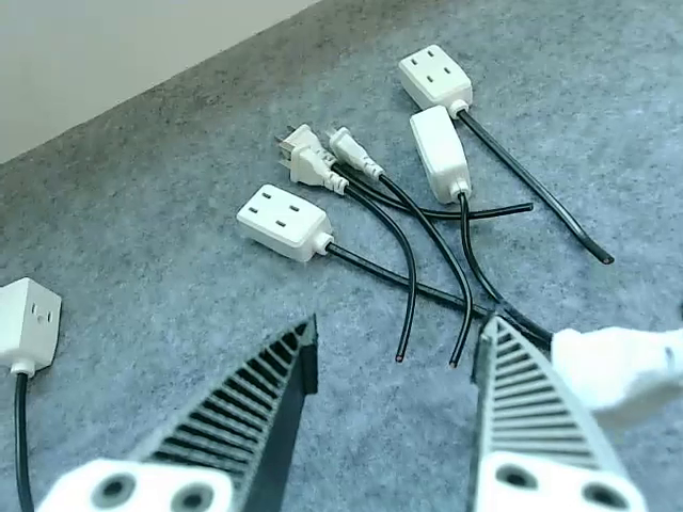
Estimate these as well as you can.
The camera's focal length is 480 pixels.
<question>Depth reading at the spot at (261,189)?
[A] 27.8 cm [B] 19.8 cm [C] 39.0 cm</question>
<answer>[A] 27.8 cm</answer>
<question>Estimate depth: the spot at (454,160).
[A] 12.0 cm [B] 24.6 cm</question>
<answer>[B] 24.6 cm</answer>
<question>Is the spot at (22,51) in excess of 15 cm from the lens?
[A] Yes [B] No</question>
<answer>[A] Yes</answer>
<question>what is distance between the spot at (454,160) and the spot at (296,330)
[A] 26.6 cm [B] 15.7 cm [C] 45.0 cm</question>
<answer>[B] 15.7 cm</answer>
